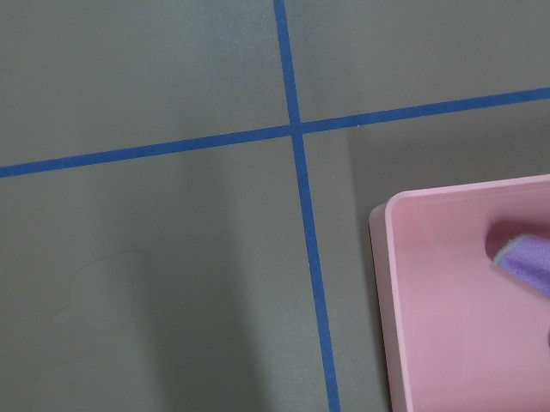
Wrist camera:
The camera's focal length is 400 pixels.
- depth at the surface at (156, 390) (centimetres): 37
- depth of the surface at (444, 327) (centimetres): 36
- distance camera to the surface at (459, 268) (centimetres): 36
